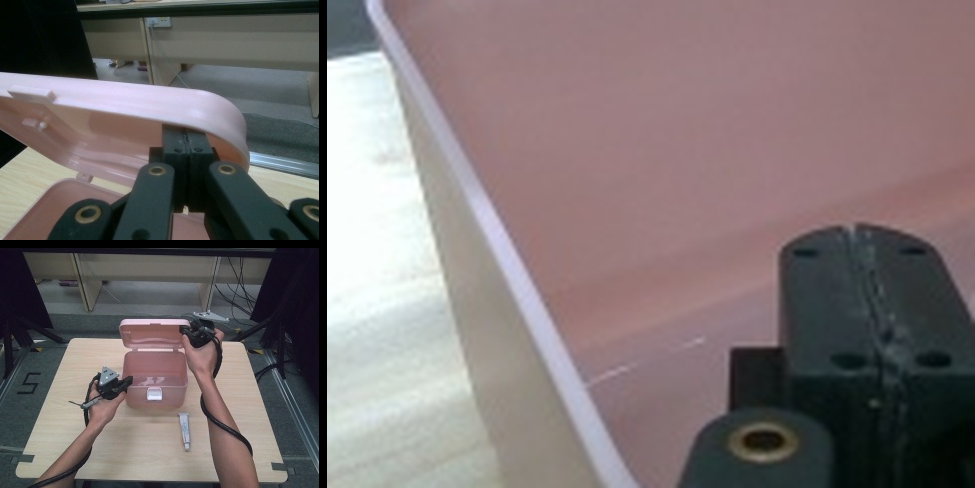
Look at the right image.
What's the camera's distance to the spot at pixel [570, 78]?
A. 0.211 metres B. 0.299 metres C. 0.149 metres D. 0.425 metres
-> A. 0.211 metres
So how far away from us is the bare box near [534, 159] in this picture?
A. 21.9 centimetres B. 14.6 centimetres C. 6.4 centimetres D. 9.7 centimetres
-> A. 21.9 centimetres
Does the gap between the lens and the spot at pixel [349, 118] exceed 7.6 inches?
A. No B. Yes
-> B. Yes
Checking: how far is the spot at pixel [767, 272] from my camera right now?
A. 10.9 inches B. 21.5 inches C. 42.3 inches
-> A. 10.9 inches
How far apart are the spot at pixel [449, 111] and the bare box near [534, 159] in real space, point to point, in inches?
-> 1.0 inches
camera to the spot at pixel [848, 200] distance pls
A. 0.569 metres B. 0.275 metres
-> B. 0.275 metres
